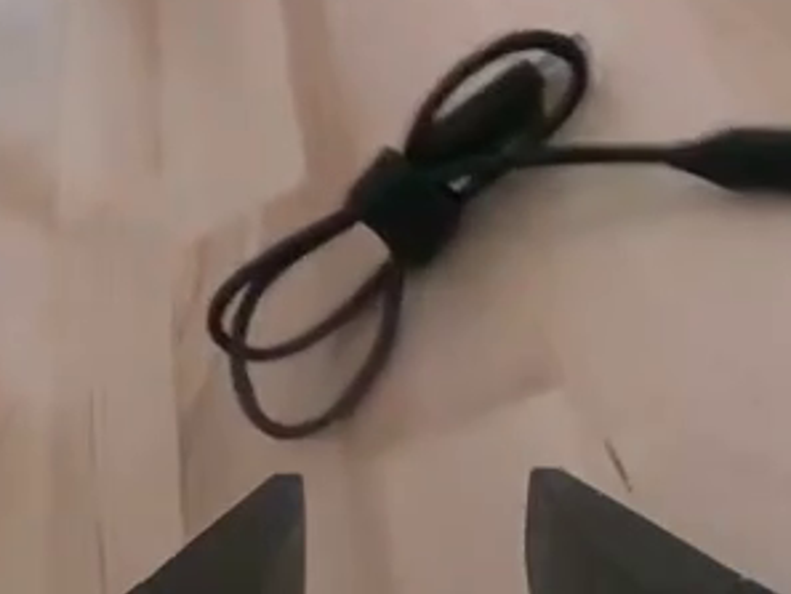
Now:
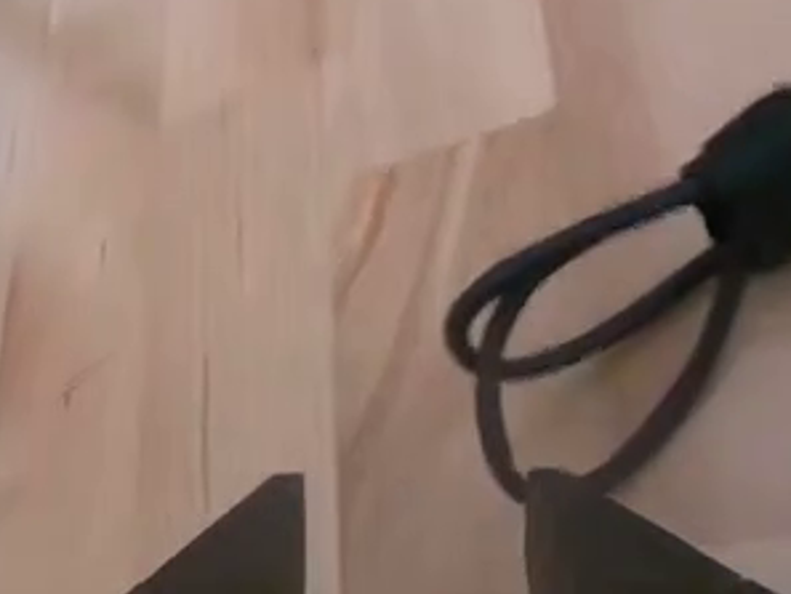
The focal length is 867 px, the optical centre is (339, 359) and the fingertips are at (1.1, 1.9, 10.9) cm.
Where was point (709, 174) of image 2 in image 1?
[352, 203]
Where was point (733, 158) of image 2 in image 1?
[372, 192]
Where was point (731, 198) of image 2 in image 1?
[373, 215]
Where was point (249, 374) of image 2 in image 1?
[121, 400]
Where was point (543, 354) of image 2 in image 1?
[293, 340]
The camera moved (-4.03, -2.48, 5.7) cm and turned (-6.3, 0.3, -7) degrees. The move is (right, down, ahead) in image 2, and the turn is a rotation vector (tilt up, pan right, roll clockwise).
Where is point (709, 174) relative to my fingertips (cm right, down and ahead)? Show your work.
Match in image 1: (352, 203)
Lens distortion: small
Corrected for the turn = (352, 203) rotated by (6.3, -0.3, 7) degrees = (373, 105)
Parallax in x = 373 - 709 = -336 px
Pixels from centre = 373 - 339 = 34 px
Depth = (focal length * move right - pixels from centre * move ahead) / parallax = (867 * (-4.03) - 34 * 5.7) / (-336) = (-3494.01 - 193.8) / (-336) = -3687.81 / (-336) = 11.0 cm
Right of the camera = (x - centre x) * depth / focal length = (709 - 339) * 11.0 / 867 = 4.7 cm
Down from the camera = (y - centre y) * depth / focal length = (174 - 359) * 11.0 / 867 = -2.3 cm
From the fingertips = (right, down, depth) - fingertips = (4.7, -2.3, 11.0) - (1.1, 1.9, 10.9) = (3.6, -4.2, 0.1) cm
Would closing now pinch that exact spot? no
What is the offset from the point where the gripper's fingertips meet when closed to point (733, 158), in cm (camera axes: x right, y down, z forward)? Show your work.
Match in image 1: (372, 192)
Lens distortion: small
Corrected for the turn = (372, 192) rotated by (6.3, -0.3, 7) degrees = (395, 96)
Parallax in x = 395 - 733 = -338 px
Pixels from centre = 395 - 339 = 56 px
Depth = (focal length * move right - pixels from centre * move ahead) / parallax = (867 * (-4.03) - 56 * 5.7) / (-338) = (-3494.01 - 319.2) / (-338) = -3813.21 / (-338) = 11.3 cm
Right of the camera = (x - centre x) * depth / focal length = (733 - 339) * 11.3 / 867 = 5.1 cm
Down from the camera = (y - centre y) * depth / focal length = (158 - 359) * 11.3 / 867 = -2.6 cm
From the fingertips = (right, down, depth) - fingertips = (5.1, -2.6, 11.3) - (1.1, 1.9, 10.9) = (4.0, -4.5, 0.4) cm
Would closing now pinch that exact spot? no
